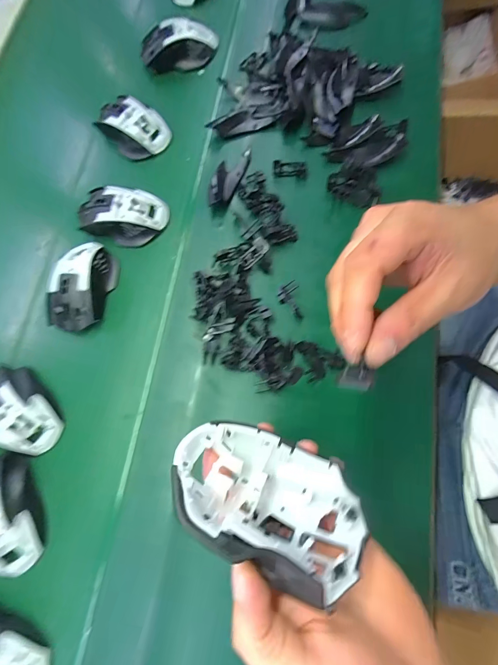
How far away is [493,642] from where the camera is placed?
355 millimetres

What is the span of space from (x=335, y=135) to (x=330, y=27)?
0.19 meters

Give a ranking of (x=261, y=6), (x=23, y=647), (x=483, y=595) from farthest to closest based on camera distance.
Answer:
(x=261, y=6), (x=483, y=595), (x=23, y=647)

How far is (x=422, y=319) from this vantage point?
0.609ft

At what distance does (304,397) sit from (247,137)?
349 mm

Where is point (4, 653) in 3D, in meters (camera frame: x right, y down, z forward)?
(-0.214, 0.280, 0.275)

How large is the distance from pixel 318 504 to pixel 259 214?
0.32 meters

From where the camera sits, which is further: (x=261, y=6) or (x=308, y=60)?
(x=261, y=6)

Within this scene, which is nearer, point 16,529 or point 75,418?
point 16,529

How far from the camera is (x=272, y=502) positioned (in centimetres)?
20.5

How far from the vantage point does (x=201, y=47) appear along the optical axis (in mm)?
455

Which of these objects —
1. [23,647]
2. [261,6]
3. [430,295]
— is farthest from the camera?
[261,6]

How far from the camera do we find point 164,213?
1.321ft

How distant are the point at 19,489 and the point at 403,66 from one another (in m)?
0.66

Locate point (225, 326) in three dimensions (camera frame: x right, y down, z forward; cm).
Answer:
(-2.6, -0.6, 34.2)

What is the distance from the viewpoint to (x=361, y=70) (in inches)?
16.26

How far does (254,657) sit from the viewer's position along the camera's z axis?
0.15m

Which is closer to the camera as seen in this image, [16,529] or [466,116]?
[16,529]

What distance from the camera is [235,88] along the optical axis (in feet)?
1.41

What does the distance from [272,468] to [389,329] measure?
12.0cm

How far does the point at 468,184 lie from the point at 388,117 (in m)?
0.68

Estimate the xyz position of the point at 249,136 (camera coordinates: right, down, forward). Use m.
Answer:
(0.000, -0.264, 0.423)

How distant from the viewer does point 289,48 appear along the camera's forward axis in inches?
17.35
